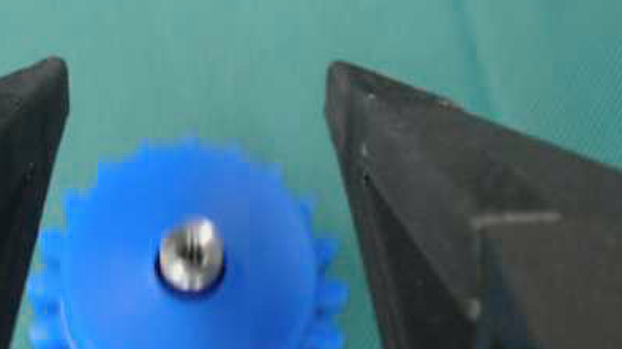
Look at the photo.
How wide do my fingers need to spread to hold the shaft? I'd say 0.5 inches.
